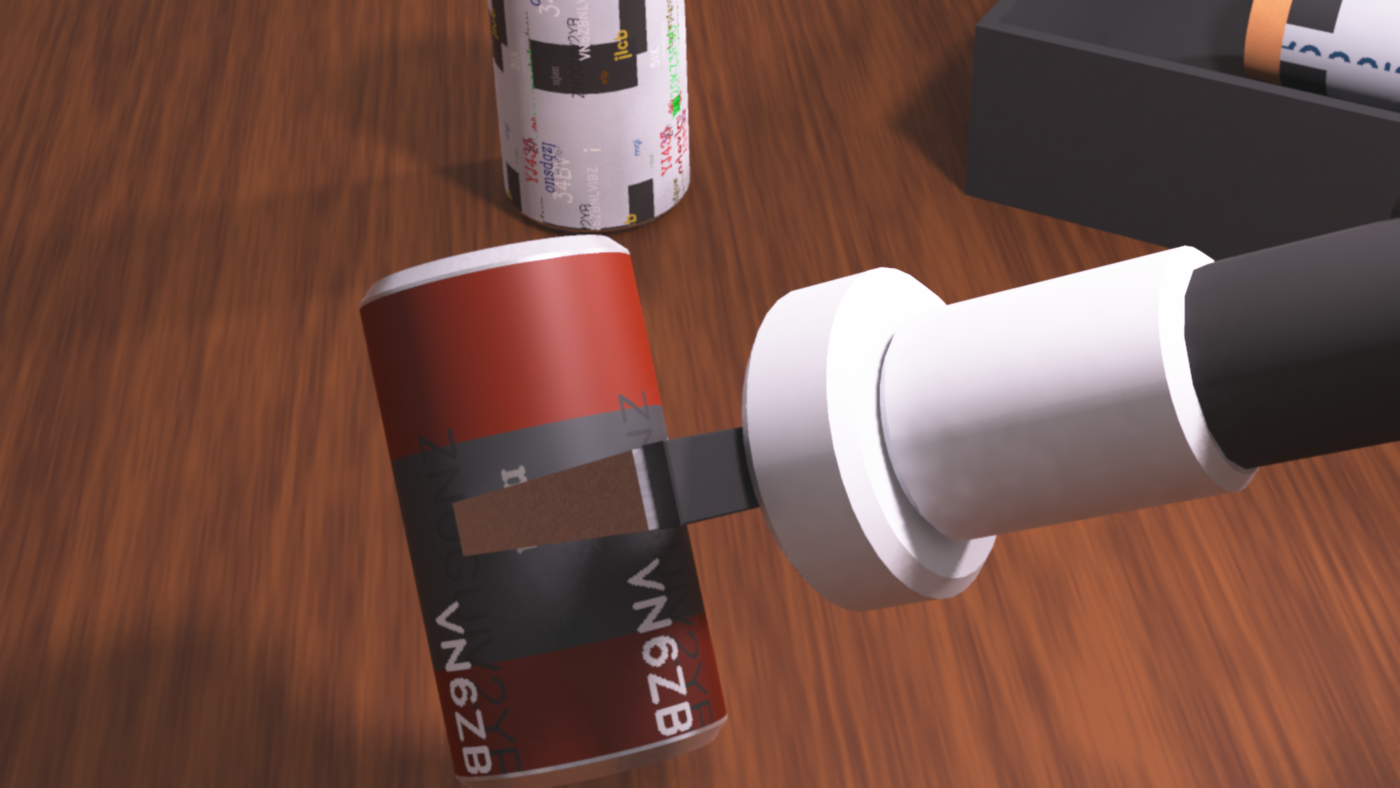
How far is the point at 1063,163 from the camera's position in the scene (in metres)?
0.82

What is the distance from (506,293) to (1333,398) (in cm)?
18.5

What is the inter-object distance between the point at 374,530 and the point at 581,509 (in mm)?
275

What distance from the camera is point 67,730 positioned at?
633 mm

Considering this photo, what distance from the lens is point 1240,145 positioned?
782mm

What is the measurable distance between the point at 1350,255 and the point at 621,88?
0.44 m

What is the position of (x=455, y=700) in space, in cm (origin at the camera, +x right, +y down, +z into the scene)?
(-5.6, 7.0, 49.4)

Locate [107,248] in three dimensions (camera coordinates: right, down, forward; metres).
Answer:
(-0.231, -0.057, 0.838)

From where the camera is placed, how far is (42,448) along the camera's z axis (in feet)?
2.43

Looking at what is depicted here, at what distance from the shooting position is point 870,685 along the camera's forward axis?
0.64 m

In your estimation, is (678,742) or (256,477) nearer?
(678,742)

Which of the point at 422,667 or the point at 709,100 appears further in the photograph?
the point at 709,100

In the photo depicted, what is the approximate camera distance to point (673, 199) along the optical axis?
84.2cm

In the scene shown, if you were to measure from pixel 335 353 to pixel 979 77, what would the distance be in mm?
265

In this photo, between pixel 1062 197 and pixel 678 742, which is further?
pixel 1062 197

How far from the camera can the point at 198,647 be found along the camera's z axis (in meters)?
0.66

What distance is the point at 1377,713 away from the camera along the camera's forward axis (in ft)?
2.05
